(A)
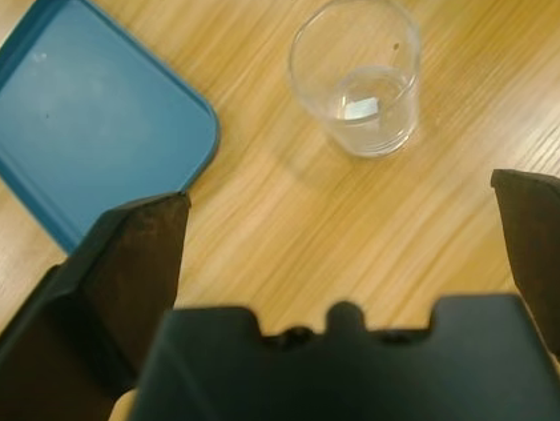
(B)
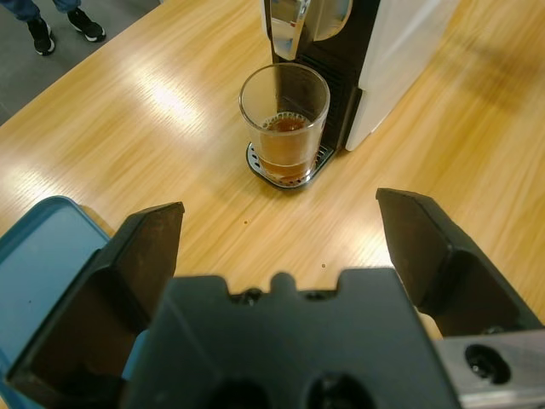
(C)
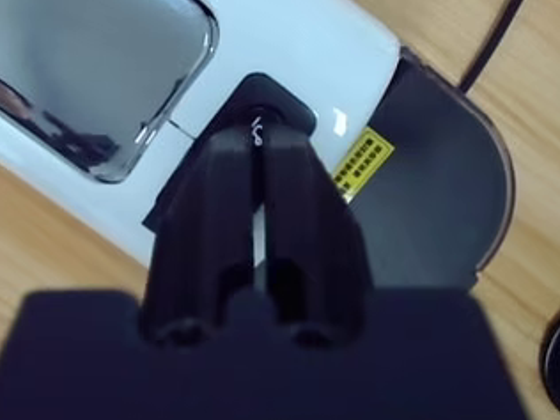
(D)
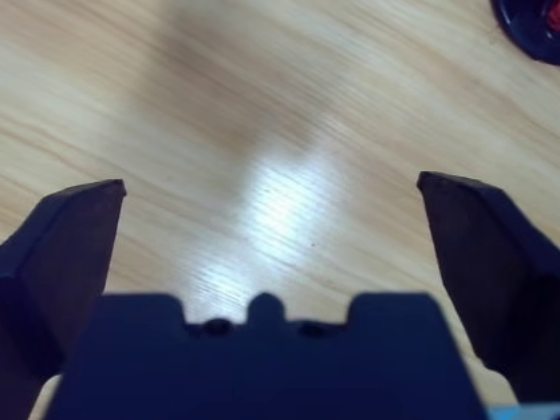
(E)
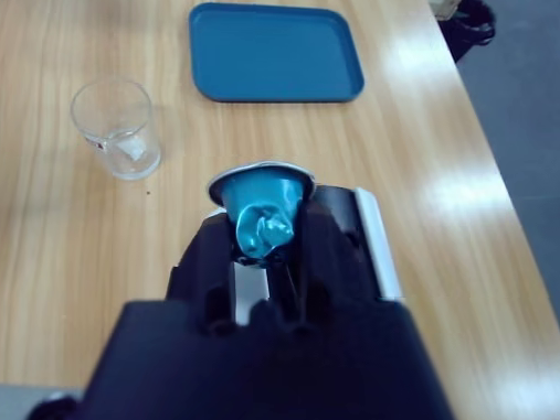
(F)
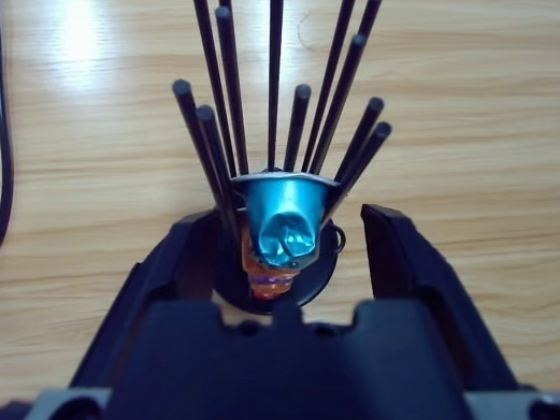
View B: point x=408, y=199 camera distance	9.7 cm.
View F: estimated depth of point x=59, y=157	27.2 cm.
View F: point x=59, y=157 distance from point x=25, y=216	5.5 cm.
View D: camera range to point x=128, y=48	22.5 cm.
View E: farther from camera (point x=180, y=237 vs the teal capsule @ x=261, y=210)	Point x=180, y=237.
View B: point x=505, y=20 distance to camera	37.5 cm.
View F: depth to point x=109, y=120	28.7 cm.
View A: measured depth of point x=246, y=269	31.1 cm.
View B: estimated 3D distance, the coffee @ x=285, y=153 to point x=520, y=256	26.5 cm.
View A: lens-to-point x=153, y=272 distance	10.4 cm.
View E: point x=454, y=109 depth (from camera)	48.7 cm.
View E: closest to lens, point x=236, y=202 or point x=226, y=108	Point x=236, y=202.
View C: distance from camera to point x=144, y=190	12.7 cm.
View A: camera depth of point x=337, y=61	30.1 cm.
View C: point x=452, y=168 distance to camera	17.5 cm.
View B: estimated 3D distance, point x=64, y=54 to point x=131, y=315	219.6 cm.
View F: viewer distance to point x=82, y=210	25.8 cm.
